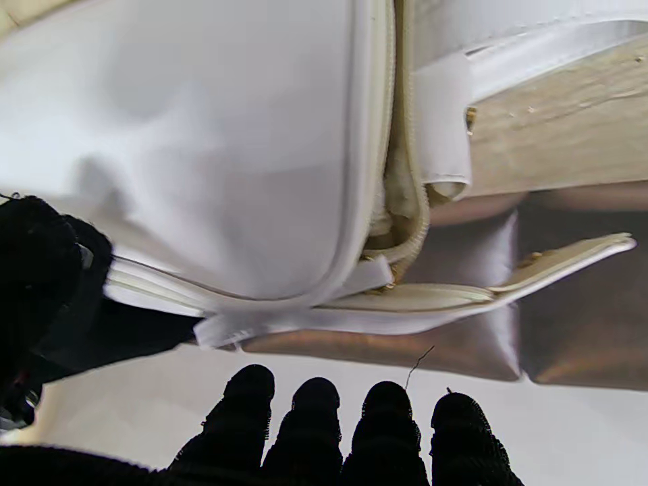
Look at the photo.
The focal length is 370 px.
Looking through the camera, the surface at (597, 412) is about 37.7 cm away.
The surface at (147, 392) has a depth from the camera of 63.8 cm.
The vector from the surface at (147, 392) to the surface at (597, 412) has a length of 65.4 cm.
